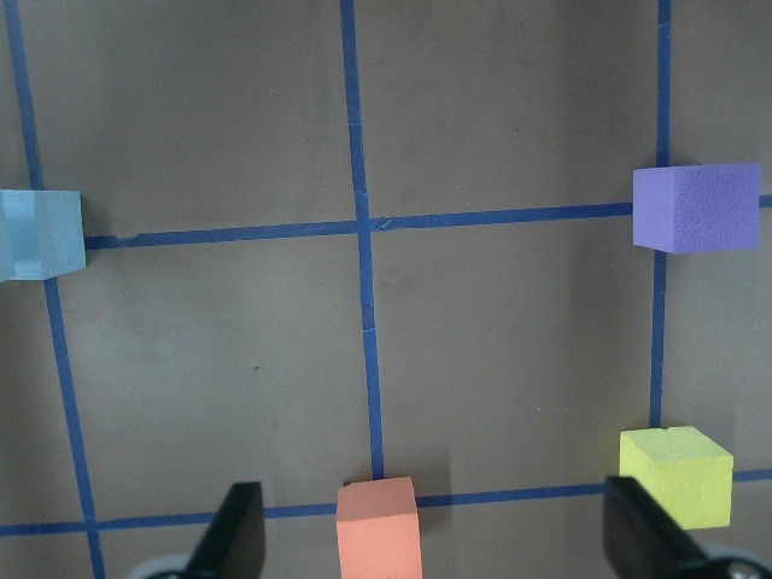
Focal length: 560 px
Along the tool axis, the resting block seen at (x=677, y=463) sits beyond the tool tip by 9.8 inches.
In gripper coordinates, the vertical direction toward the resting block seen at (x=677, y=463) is down.
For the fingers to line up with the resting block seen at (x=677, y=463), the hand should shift 8.0 inches right.
